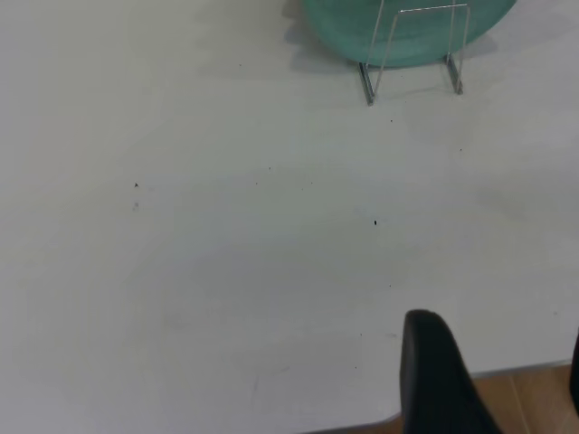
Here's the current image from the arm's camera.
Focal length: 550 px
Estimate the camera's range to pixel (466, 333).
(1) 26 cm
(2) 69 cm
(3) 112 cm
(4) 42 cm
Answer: (4) 42 cm
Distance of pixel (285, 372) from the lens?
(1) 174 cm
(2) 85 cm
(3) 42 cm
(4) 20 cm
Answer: (3) 42 cm
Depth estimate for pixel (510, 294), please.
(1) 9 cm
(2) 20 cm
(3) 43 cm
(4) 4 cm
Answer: (3) 43 cm
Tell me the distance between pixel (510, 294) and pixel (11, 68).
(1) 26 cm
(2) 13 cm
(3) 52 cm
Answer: (3) 52 cm
